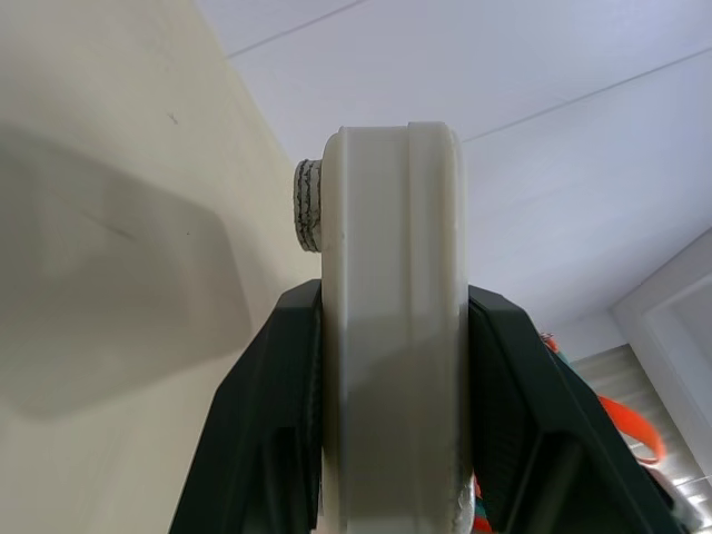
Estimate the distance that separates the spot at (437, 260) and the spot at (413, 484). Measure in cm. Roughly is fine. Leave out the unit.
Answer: 4
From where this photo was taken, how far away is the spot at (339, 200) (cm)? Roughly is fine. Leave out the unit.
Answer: 8
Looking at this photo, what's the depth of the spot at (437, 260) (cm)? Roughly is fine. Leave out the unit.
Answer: 8
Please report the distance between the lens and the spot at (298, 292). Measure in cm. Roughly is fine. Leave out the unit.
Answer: 8
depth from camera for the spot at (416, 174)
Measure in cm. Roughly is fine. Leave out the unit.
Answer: 8
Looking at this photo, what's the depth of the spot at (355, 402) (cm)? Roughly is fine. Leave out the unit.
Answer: 7
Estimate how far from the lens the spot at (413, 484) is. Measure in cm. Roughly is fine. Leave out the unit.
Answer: 7
